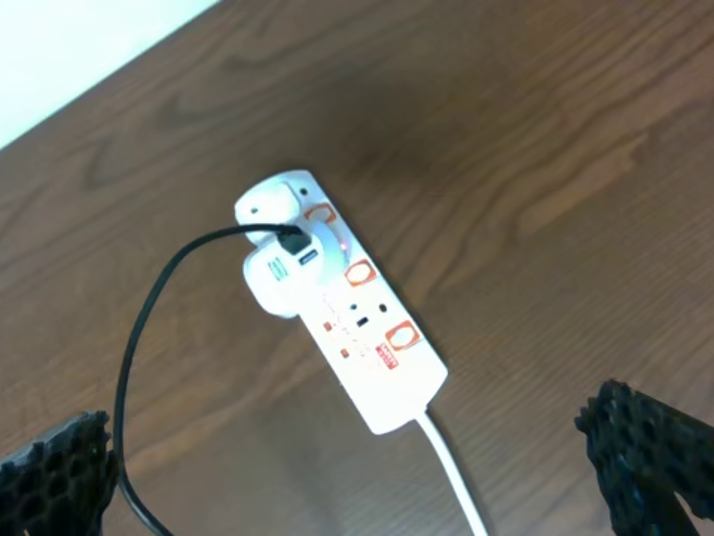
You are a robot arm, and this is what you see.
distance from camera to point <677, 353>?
0.334m
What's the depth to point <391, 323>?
0.342m
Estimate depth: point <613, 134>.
0.376m
